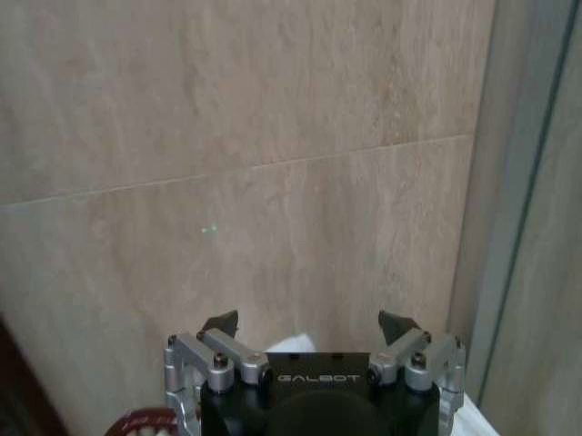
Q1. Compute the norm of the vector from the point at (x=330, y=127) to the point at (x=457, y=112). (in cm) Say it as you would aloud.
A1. Eleven centimetres.

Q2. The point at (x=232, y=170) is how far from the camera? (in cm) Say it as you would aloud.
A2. Twenty-six centimetres.

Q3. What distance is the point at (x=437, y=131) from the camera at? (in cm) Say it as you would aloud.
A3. Twenty-six centimetres.

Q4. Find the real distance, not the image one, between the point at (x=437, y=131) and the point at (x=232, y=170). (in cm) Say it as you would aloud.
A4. Eighteen centimetres.

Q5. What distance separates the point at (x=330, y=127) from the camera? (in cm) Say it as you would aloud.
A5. Twenty-five centimetres.

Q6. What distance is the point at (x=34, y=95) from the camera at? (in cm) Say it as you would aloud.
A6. Twenty-three centimetres.

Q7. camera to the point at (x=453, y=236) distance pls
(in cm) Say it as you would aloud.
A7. Thirty centimetres.

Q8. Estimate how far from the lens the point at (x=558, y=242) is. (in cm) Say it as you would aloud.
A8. Twenty-two centimetres.

